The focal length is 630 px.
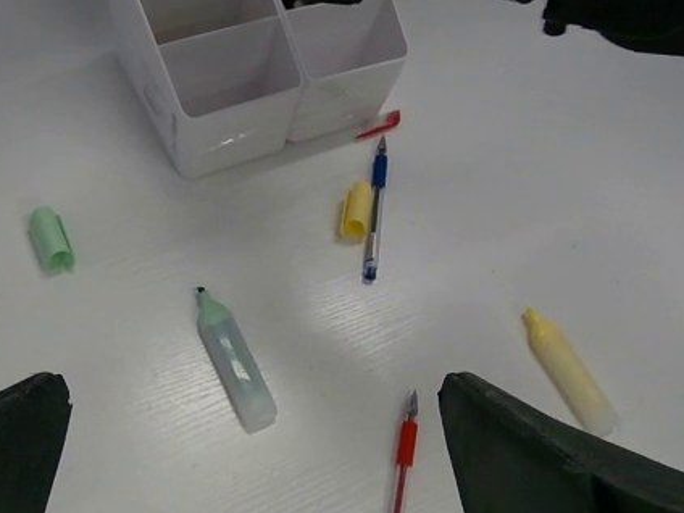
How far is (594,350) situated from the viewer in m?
0.50

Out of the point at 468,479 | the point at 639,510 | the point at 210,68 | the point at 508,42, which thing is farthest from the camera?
the point at 508,42

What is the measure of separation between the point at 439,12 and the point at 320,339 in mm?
372

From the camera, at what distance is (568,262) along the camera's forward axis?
1.747ft

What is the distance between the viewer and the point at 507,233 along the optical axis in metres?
0.53

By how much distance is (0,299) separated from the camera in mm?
395

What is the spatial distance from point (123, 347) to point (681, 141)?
0.55 m

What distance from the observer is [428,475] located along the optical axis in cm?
41.3

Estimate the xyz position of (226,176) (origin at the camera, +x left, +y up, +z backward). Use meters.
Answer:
(0.089, 0.061, -0.487)

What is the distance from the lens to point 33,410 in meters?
0.12

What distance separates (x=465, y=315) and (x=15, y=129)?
1.199 feet

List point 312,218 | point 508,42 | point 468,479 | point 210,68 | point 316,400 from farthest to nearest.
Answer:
point 508,42 → point 312,218 → point 210,68 → point 316,400 → point 468,479

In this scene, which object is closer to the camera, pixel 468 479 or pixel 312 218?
pixel 468 479

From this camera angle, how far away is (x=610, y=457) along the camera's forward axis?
9.3 cm

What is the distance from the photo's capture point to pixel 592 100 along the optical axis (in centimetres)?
63.7

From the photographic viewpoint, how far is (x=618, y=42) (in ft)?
0.88

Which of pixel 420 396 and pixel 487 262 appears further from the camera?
pixel 487 262

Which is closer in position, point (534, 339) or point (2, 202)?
point (2, 202)

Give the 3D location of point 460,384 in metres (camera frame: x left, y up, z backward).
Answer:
(-0.026, -0.028, -0.140)

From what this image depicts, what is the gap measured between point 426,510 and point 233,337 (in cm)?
16.9

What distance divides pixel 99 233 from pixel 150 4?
164 millimetres

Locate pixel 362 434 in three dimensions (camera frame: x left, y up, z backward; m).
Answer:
(-0.013, -0.119, -0.415)

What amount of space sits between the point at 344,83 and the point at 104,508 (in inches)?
13.21
